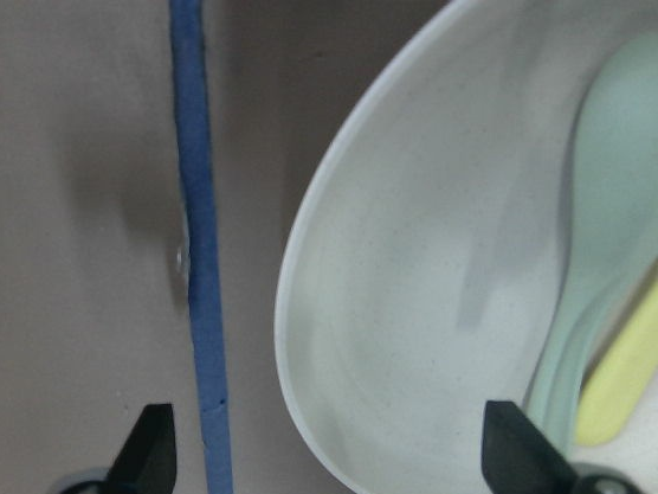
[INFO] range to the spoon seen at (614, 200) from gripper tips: 10.5 centimetres
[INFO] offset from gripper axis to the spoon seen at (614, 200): right: 8.4 centimetres; up: 6.1 centimetres
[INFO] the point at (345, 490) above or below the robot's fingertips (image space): below
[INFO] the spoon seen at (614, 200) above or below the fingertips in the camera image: above
